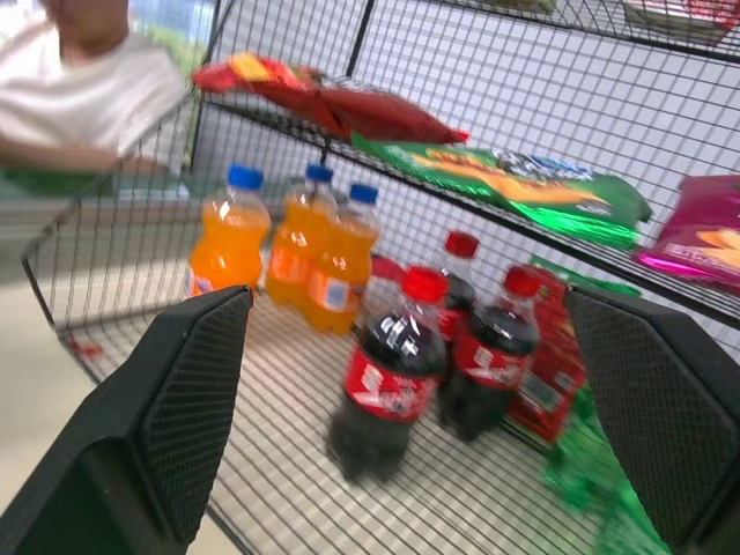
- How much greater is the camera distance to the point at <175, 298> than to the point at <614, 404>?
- approximately 37.8 centimetres
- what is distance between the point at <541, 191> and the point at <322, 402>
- approximately 24.7 centimetres
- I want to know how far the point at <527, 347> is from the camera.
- approximately 37.0 centimetres
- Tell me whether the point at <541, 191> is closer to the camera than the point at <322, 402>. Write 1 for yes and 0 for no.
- 1
